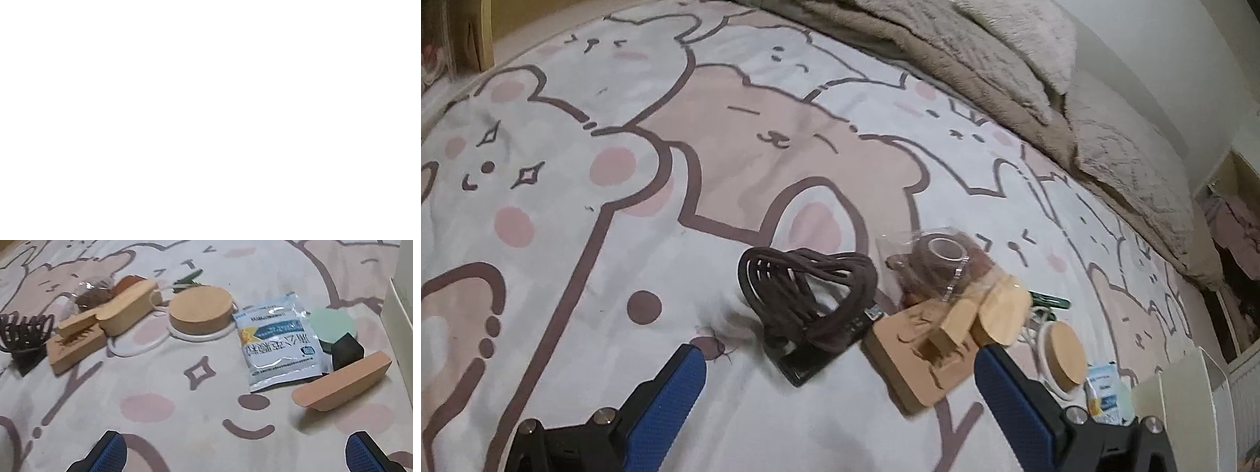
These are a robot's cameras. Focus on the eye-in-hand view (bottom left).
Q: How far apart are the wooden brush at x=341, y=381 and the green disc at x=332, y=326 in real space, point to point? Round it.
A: around 0.08 meters
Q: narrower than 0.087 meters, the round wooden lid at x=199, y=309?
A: yes
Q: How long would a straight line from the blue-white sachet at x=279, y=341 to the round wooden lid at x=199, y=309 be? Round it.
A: around 0.09 meters
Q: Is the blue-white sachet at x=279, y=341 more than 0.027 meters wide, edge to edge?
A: yes
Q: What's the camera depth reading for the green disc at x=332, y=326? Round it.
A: around 0.23 meters
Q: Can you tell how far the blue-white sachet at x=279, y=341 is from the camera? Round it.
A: around 0.22 meters
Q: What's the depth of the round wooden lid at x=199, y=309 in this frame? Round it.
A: around 0.25 meters
